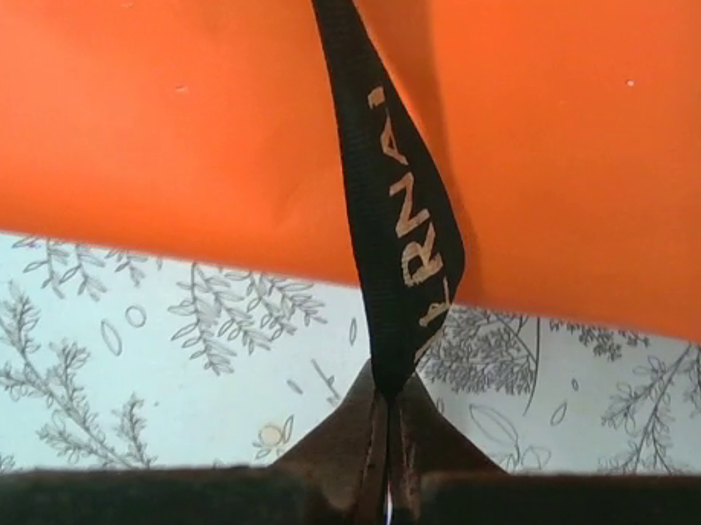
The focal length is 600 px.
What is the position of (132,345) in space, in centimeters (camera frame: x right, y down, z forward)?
(-6.6, 2.5, 18.5)

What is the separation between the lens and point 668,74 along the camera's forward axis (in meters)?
0.11

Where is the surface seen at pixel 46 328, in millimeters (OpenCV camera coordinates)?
(-91, 20, 186)

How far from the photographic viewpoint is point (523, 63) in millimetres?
108

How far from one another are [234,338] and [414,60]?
0.10 meters

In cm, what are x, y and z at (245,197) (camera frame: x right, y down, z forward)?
(-2.0, -1.2, 11.6)

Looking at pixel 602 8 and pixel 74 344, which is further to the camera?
pixel 74 344

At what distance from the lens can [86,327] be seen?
0.605 feet

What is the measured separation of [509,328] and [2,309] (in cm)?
15.0

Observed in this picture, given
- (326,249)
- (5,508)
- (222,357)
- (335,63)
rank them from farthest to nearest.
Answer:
(222,357)
(326,249)
(335,63)
(5,508)

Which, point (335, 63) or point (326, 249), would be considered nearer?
point (335, 63)

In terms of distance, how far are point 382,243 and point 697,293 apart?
7.2cm

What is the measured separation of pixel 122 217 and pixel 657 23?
10.6 cm

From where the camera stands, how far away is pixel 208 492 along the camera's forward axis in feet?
0.11

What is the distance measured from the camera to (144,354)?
0.609 feet

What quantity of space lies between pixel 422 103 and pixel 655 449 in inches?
5.62

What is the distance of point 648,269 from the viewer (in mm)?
119

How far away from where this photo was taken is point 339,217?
0.12m

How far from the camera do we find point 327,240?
0.390 feet

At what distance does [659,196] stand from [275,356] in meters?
0.12

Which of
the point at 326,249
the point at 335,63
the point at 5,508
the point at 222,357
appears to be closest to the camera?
the point at 5,508

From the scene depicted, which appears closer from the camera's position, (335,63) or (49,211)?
(335,63)

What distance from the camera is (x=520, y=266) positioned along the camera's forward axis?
4.74 inches
